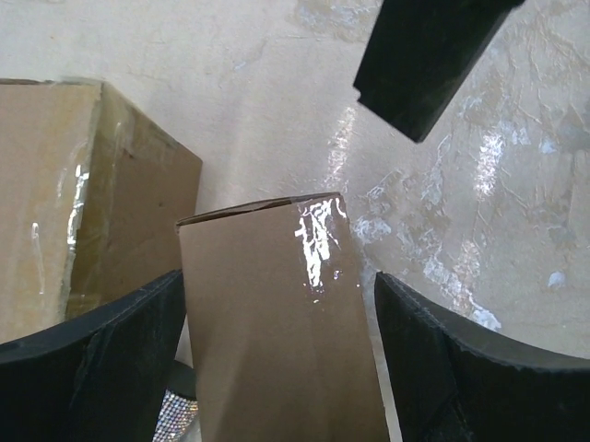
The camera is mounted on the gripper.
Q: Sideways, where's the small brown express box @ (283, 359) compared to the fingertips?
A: Right 0.2 cm.
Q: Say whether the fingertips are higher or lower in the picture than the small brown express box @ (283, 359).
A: Higher.
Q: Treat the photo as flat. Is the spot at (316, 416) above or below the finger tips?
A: Below.
